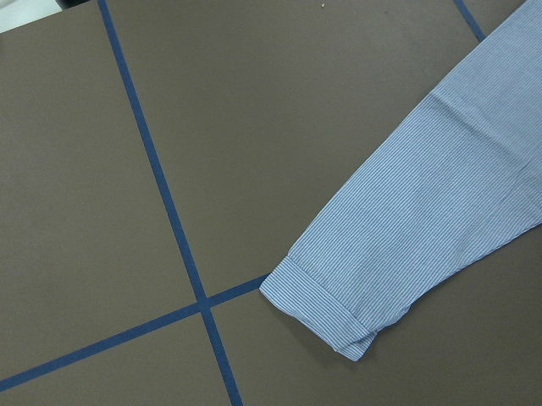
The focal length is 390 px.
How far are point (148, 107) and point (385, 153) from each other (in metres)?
0.268

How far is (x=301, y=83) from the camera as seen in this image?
0.447 meters

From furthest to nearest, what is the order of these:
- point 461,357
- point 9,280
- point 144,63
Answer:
point 144,63
point 9,280
point 461,357

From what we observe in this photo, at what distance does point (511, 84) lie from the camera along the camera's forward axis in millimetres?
439

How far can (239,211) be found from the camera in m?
0.412

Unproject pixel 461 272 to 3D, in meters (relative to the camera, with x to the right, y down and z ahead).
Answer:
(0.188, 0.067, 0.389)

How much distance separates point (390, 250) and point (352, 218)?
0.049m

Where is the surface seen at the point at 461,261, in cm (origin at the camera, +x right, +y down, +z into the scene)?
(18.7, 5.6, 38.9)

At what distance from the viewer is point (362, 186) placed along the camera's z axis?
41.1cm

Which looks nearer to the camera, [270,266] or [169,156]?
[270,266]

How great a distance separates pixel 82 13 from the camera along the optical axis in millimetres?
482

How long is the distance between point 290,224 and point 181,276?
0.399 feet

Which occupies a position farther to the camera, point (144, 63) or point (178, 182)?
point (144, 63)

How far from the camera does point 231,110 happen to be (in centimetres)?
44.2

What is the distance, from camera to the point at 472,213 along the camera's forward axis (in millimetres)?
402

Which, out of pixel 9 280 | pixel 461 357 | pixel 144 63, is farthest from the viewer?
pixel 144 63

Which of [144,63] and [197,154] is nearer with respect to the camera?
[197,154]

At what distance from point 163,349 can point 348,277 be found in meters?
0.192

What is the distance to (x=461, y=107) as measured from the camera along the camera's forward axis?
1.421 feet

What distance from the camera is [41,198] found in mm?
422

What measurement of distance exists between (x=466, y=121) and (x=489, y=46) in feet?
0.336

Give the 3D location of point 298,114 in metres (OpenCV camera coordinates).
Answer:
(0.030, -0.101, 0.438)

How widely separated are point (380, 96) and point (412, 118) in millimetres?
43
